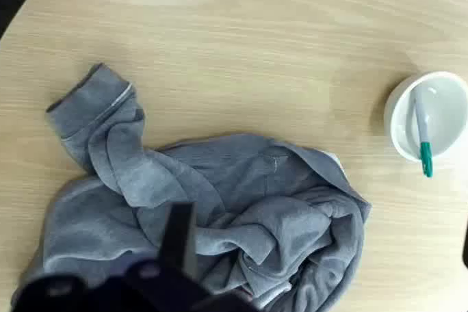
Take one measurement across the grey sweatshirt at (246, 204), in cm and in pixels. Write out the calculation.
Actual span ~ 38.2 cm
Edges: (85, 176), (363, 225)
Span in the image = sqrt((363 - 85)**2 + (225 - 176)**2) = 282 px
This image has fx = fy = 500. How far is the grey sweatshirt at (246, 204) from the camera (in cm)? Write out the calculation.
Distance from the camera = focal length * actual span / span in the image = 500 * 38.2 / 282 = 67.7 cm
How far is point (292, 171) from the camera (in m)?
0.714
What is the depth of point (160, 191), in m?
0.634
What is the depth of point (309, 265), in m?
0.735
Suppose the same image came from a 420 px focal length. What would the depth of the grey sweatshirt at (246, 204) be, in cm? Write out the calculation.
Distance from the camera = focal length * actual span / span in the image = 420 * 38.2 / 282 = 56.9 cm
